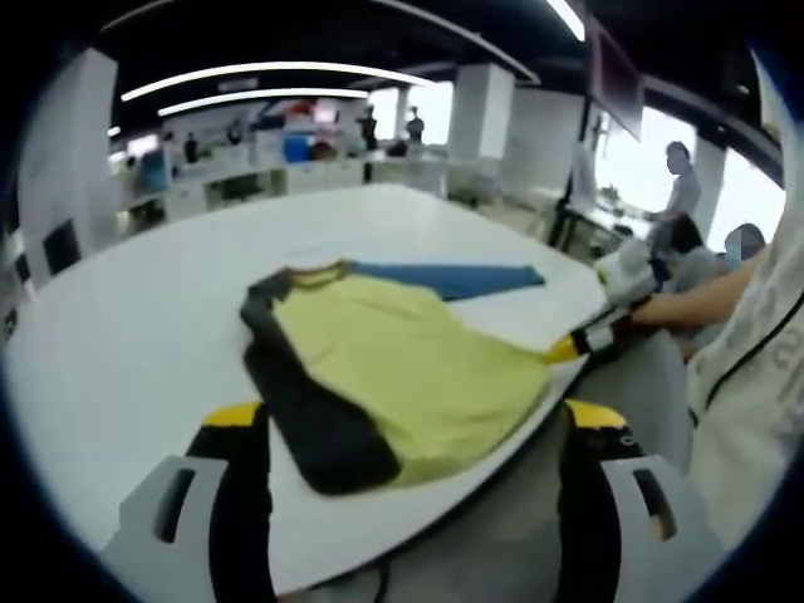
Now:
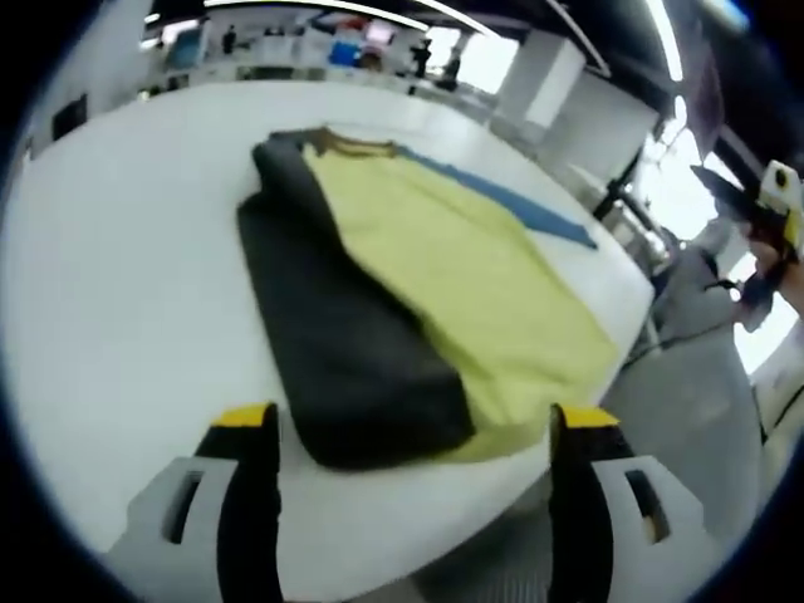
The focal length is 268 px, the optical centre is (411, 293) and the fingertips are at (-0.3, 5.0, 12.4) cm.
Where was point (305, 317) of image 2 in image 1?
[297, 420]
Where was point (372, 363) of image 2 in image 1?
[338, 437]
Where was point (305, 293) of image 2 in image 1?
[295, 407]
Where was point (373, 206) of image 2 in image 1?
[328, 334]
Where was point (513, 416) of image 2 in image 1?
[428, 456]
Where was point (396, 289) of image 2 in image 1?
[346, 396]
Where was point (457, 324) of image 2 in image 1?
[391, 408]
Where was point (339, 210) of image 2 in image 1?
[302, 348]
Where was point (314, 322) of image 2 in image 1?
[303, 422]
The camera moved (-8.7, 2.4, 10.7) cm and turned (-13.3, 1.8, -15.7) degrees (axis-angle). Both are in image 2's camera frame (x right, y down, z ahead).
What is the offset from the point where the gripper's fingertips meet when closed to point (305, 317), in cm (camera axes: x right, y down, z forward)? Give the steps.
Same point in image 1: (297, 420)
Lens distortion: too large to triangulate
Depth by eye ≈ 14.5 cm
Right of the camera ≈ -6.1 cm
Down from the camera ≈ 1.3 cm
Offset = (right, down, depth) - fingertips = (-6.1, 1.3, 14.5) - (-0.3, 5.0, 12.4) = (-5.8, -3.7, 2.1) cm
Between the fingers? no
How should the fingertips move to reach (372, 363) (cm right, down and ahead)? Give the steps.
Same point in image 1: (338, 437)
Lens distortion: too large to triangulate
Depth by eye ≈ 13.3 cm
Right of the camera = (x - centre x) × depth / focal length = (372 - 411) × 13.3 / 268 = -1.9 cm
Down from the camera = (y - centre y) × depth / focal length = (363 - 293) × 13.3 / 268 = 3.5 cm
Offset = (right, down, depth) - fingertips = (-1.9, 3.5, 13.3) - (-0.3, 5.0, 12.4) = (-1.6, -1.5, 0.9) cm
Between the fingers? maybe
